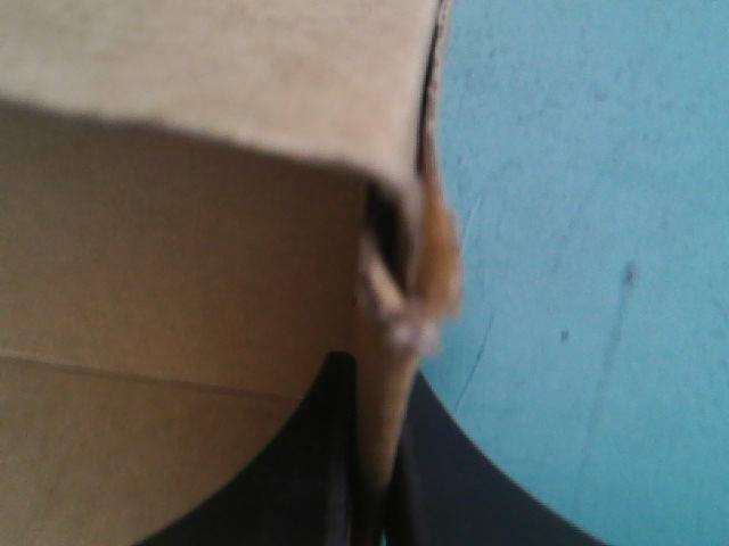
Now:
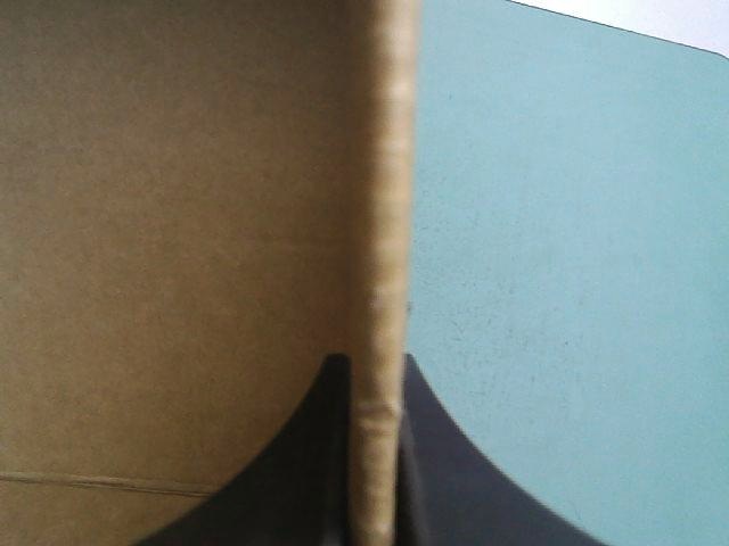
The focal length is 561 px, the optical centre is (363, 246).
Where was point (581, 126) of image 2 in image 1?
out of view
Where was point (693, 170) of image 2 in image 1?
out of view
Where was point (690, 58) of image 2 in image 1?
out of view
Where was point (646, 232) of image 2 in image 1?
out of view
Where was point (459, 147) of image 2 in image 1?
out of view
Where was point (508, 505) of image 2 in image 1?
on the gripper
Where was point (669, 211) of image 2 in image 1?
out of view
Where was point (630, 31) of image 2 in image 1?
out of view
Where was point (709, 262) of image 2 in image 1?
out of view
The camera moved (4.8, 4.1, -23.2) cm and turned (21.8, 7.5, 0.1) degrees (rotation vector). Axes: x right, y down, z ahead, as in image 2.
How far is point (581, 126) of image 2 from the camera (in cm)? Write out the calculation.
In image 1: out of view, so can't triangulate
Estimated depth ≈ 54.5 cm
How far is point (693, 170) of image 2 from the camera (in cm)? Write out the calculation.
In image 1: out of view, so can't triangulate
Estimated depth ≈ 54.4 cm
